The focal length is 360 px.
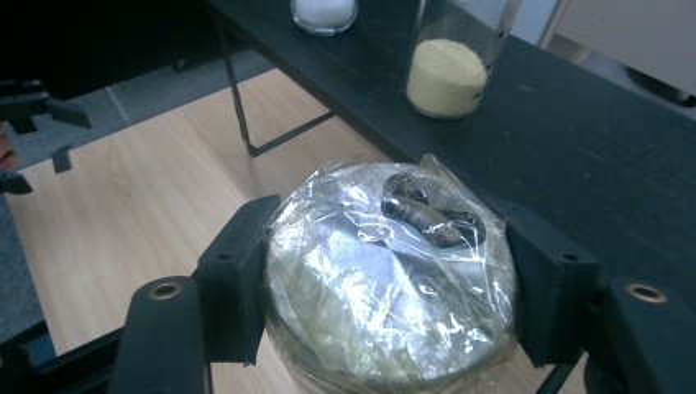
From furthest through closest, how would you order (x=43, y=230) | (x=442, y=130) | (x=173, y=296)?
1. (x=43, y=230)
2. (x=442, y=130)
3. (x=173, y=296)

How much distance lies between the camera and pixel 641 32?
1243 millimetres

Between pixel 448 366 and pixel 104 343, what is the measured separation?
6.2 centimetres

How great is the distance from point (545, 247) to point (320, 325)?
0.049 m

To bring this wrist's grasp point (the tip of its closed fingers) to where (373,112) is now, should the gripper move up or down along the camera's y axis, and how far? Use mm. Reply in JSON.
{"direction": "up", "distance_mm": 78}

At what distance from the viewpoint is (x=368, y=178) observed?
0.093 m

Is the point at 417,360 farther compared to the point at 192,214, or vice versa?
the point at 192,214

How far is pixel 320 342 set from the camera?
0.228 ft

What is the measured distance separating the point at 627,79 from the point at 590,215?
2.108 meters

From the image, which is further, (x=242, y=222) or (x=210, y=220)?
(x=210, y=220)

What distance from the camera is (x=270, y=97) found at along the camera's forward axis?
0.712m

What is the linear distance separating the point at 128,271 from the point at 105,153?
252 mm

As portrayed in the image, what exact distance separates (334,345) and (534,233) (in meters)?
0.050

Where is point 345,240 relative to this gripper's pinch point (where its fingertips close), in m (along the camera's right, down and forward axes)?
(-0.009, 0.003, -0.032)

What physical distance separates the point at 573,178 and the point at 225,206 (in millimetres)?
447

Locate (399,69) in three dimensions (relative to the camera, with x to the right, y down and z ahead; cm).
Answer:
(5.0, -12.3, 34.5)

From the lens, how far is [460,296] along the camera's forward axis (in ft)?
0.239

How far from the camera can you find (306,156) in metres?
0.607

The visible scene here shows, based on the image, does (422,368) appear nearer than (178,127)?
Yes

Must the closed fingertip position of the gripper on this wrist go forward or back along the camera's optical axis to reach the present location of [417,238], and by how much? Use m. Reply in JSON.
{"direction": "back", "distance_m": 0.032}

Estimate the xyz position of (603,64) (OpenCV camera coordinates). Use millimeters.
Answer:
(1348, -701, 1874)

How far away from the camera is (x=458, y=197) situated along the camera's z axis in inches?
3.55

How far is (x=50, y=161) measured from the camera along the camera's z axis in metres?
0.586

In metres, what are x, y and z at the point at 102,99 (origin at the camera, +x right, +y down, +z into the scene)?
(-1.154, -0.462, 1.669)

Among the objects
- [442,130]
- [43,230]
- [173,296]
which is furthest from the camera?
[43,230]

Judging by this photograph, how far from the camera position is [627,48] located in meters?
1.297

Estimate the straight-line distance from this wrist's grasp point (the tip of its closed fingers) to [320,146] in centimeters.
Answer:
52.3
